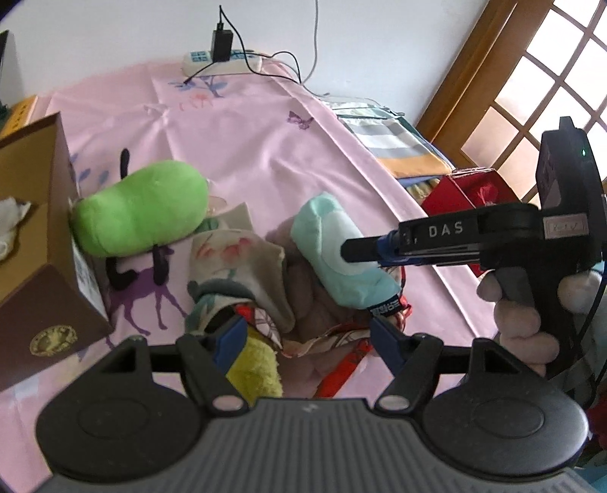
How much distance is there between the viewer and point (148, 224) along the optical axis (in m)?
0.198

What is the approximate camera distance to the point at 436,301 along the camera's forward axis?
0.304 metres

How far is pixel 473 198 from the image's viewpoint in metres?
0.598

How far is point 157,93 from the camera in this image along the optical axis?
0.389 metres

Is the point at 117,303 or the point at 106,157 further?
the point at 106,157

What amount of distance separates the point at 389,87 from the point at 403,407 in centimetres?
118.3

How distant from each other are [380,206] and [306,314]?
211 millimetres

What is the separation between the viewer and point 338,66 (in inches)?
30.05

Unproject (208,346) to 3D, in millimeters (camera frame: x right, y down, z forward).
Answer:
(-40, 36, 100)

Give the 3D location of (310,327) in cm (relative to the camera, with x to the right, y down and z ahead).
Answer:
(-0.1, 5.8, 21.2)

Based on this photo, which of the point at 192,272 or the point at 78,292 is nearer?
the point at 78,292

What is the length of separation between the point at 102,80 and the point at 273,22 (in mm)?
430

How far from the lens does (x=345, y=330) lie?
20.7 centimetres

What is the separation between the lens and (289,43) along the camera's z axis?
610 mm

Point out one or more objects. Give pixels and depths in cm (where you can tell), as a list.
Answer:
- red box (466,193)
- pink cloth (265,125): 40.5 cm
- green plush (140,212): 19.1 cm
- power strip (220,67): 46.0 cm
- open cardboard box (34,243)

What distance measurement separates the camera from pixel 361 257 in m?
0.197

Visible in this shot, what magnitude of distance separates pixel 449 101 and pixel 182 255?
56.65 inches
